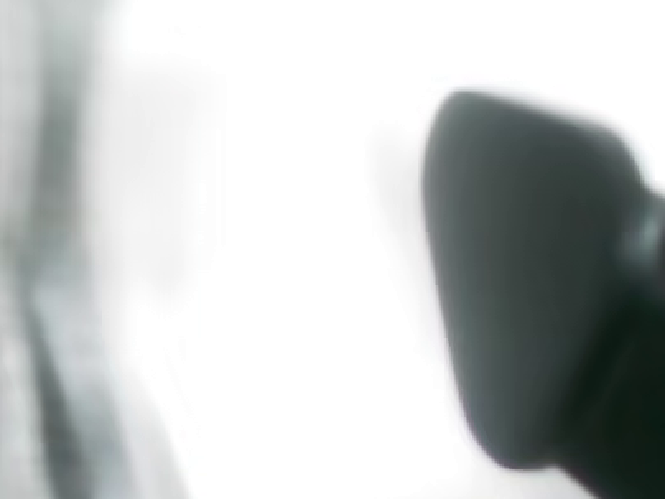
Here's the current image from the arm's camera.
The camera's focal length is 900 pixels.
1. What's the depth of the surface at column 134, row 396 in this frame? [inches]
7
2. i need the depth for the surface at column 420, row 483
[inches]
6
3. What's the depth to the surface at column 55, row 58? [inches]
7
